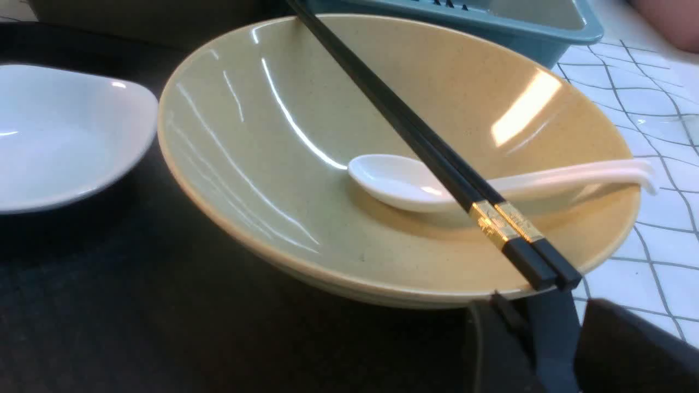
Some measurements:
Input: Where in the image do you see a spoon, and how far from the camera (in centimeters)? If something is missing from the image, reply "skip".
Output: <404, 183>, 27 centimeters
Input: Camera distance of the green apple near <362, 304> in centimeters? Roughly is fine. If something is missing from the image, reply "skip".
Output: skip
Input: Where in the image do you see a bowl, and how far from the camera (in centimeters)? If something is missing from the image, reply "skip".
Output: <272, 153>, 27 centimeters
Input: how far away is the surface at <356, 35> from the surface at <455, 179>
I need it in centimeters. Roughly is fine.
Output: 18 centimeters
